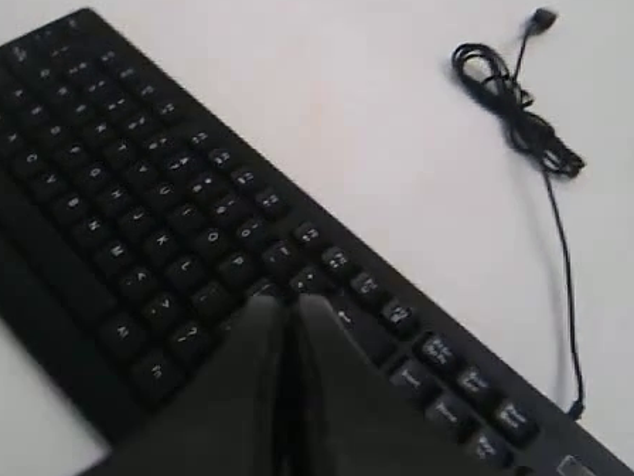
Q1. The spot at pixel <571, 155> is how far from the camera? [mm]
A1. 414 mm

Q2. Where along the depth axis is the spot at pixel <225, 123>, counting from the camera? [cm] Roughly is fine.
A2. 41 cm

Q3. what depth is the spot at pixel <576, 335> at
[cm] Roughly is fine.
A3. 35 cm

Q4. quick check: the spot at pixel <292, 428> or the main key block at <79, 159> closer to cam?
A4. the spot at pixel <292, 428>

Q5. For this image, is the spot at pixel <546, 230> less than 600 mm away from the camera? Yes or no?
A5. yes

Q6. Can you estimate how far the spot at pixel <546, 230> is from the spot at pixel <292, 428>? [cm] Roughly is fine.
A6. 31 cm

